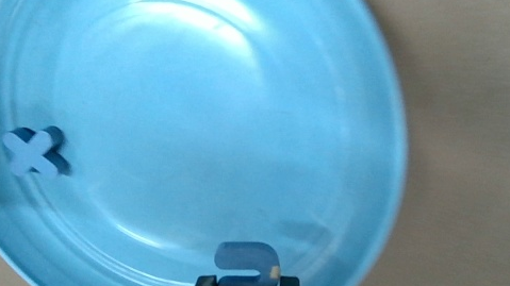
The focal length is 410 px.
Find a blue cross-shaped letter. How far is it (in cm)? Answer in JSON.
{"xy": [34, 152], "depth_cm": 19.4}
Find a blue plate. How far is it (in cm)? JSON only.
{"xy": [355, 60], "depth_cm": 14.5}
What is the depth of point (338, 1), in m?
0.136
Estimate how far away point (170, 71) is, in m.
0.174
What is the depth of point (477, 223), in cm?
17.7
